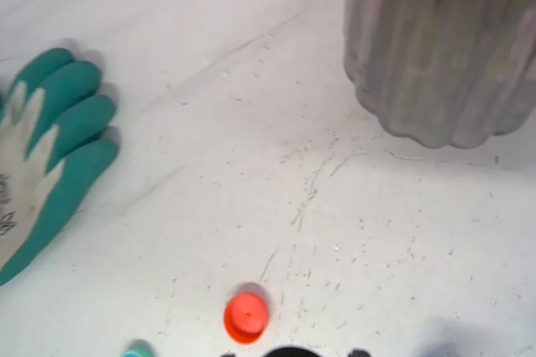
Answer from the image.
At a constant speed, which of the loose red cap at (245, 318) or the ribbed vase at (484, 9) would the camera reach sooner if heading straight for it?
the ribbed vase
Assuming the ribbed vase at (484, 9) and the loose red cap at (245, 318) were identical in real size, which would cover fewer pixels, the ribbed vase at (484, 9) or the loose red cap at (245, 318)?
the loose red cap
Splitting the picture with one vertical line so the ribbed vase at (484, 9) and the loose red cap at (245, 318) land on different sides, which side gets the loose red cap at (245, 318): right or left?
left
To touch the ribbed vase at (484, 9) and then the loose red cap at (245, 318), should the gripper travel to the left or right?
left
